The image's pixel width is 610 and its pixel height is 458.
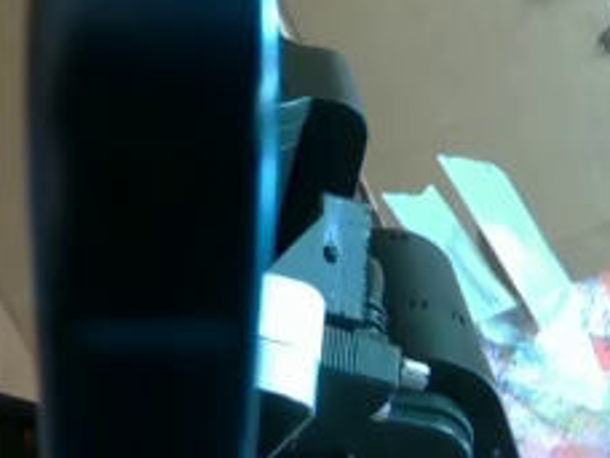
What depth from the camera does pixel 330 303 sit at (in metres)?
0.175

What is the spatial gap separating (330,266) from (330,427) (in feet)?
0.103

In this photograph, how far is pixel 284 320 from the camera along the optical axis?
159mm

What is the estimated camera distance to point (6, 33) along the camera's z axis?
0.917 metres

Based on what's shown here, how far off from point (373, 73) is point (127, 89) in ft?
2.941

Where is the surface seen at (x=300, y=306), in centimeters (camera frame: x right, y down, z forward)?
(-0.1, 1.4, 16.3)

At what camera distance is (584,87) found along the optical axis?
0.927 metres

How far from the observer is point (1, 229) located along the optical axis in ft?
3.252

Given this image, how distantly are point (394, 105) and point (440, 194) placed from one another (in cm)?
10.8

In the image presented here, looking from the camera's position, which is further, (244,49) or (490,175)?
(490,175)

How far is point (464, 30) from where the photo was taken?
909 millimetres

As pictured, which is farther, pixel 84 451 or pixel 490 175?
pixel 490 175

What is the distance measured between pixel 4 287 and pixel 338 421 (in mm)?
912

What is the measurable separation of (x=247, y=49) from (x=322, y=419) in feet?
0.449

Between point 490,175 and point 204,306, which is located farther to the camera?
point 490,175

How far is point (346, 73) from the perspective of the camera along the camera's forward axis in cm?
25.2

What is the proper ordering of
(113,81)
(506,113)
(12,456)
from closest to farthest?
(113,81), (12,456), (506,113)

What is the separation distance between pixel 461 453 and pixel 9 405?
0.472ft

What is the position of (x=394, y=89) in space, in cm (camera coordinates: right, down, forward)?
(9.0, -14.6, 92.8)

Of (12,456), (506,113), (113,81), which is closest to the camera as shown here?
(113,81)

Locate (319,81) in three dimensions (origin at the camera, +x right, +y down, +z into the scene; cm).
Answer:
(0.3, -4.1, 24.2)

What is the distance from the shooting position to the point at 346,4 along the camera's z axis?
900mm

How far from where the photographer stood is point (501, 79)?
0.924 m
